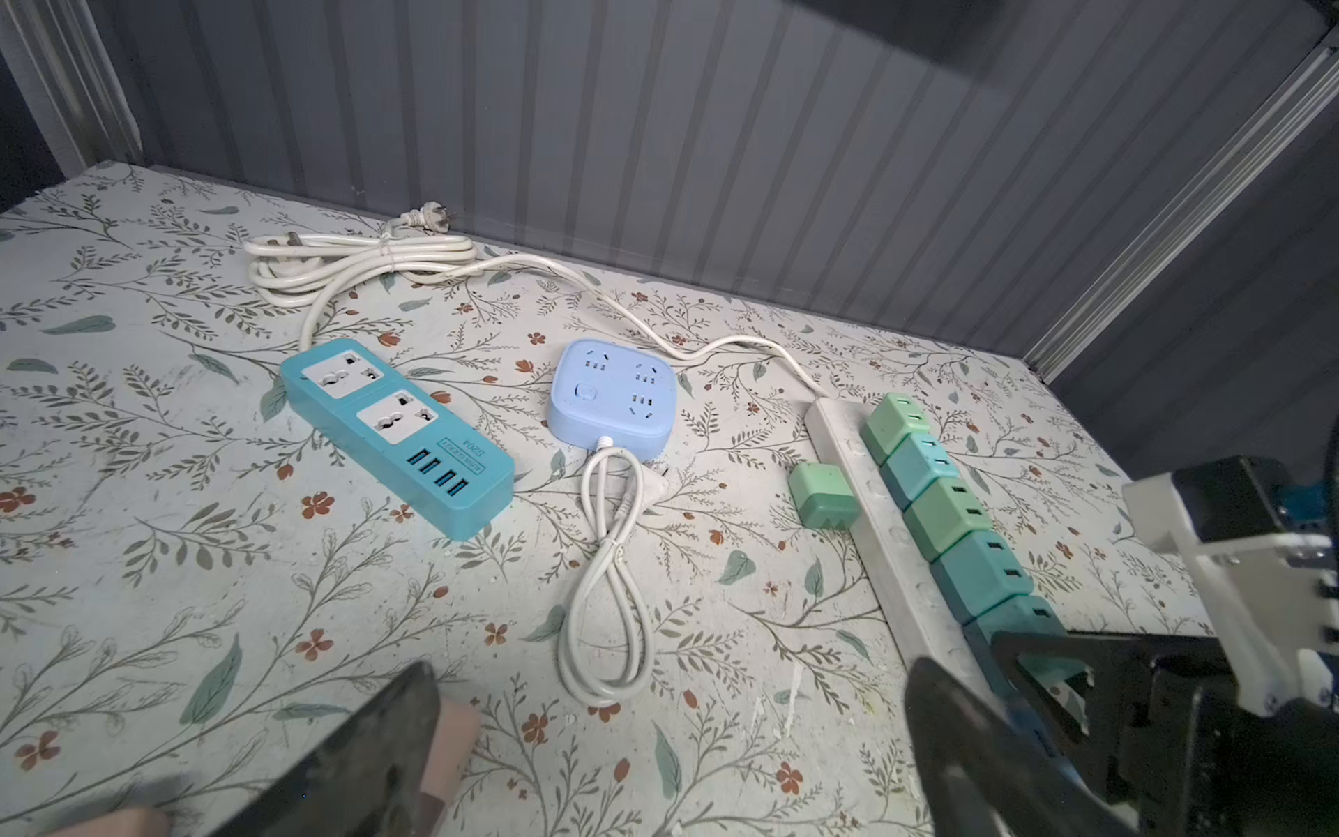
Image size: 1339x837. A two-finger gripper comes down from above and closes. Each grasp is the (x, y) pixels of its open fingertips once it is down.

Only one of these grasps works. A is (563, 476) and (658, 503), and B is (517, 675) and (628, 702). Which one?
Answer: A

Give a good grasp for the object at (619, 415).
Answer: [[567, 480], [652, 498]]

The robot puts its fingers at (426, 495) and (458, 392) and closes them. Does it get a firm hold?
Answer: No

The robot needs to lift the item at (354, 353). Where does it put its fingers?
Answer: [[331, 483], [453, 405]]

